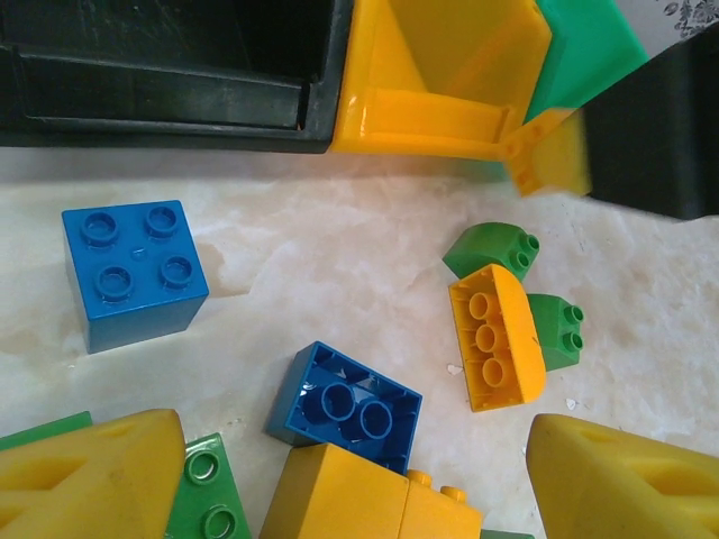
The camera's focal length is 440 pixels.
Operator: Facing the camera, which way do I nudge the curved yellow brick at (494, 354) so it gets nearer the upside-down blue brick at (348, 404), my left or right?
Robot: right
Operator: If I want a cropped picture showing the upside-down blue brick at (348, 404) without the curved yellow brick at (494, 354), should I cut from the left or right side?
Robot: right
